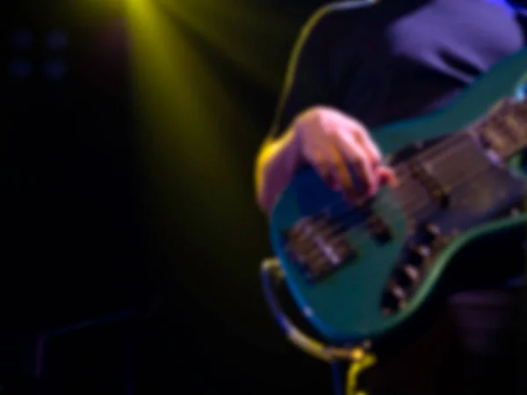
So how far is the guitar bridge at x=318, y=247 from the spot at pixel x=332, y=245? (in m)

0.02 m

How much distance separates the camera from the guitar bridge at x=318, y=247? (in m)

1.31 m

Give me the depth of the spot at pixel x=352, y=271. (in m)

1.29 m

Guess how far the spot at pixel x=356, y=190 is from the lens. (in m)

1.32 m

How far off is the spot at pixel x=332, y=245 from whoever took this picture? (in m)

1.31 m

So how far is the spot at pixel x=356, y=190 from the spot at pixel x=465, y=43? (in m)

0.29 m

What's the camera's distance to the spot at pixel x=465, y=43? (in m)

1.43 m

